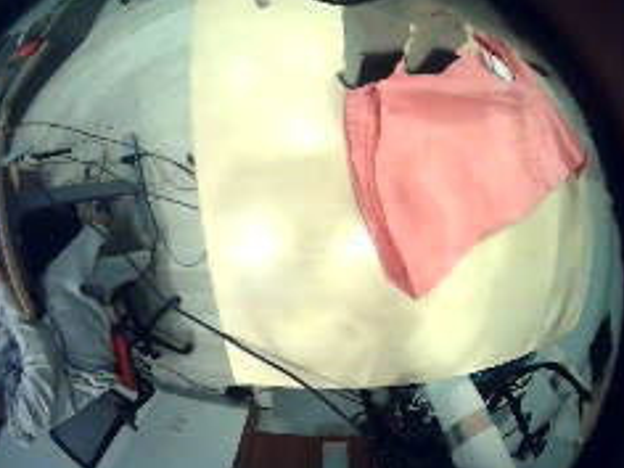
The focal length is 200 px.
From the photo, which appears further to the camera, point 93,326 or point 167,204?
point 167,204

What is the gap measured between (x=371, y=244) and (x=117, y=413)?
127.7 centimetres

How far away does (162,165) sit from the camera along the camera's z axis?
879 mm

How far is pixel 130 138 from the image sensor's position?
0.838m

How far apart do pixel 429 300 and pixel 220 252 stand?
0.871 ft

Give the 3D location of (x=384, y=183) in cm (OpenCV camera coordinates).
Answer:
(6.8, -4.8, 18.7)

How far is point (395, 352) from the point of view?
245mm

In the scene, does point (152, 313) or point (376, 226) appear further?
point (152, 313)

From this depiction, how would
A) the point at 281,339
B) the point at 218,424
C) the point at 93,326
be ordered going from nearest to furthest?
the point at 281,339 < the point at 93,326 < the point at 218,424

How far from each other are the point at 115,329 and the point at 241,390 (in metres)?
1.077

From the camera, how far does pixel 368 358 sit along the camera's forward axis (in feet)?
0.801

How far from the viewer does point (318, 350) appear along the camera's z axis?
0.239m

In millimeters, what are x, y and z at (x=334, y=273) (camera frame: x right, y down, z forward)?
(26, 43, 220)

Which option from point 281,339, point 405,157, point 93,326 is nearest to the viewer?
point 405,157

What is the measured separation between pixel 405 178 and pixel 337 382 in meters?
0.287

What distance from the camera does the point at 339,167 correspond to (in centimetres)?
20.2

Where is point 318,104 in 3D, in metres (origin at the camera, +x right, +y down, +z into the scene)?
(0.012, -0.132, 0.190)

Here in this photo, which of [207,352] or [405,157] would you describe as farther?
[207,352]

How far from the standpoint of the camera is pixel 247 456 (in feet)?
2.460

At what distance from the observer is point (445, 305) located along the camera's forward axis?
0.768ft

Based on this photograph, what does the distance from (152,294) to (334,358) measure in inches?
53.93

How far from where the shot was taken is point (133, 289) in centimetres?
99.6

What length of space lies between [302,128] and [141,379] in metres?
1.350
